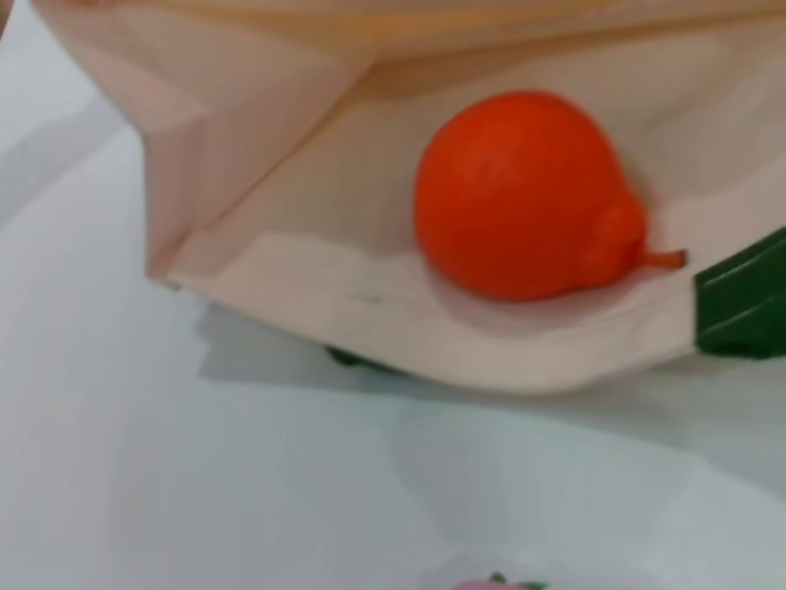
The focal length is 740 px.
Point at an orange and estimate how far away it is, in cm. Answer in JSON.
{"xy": [527, 198], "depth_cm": 26.4}
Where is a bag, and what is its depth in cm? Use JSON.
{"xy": [247, 111], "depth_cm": 32.5}
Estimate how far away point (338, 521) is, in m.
0.256
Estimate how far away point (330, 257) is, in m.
0.332
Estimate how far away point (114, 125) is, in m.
0.464
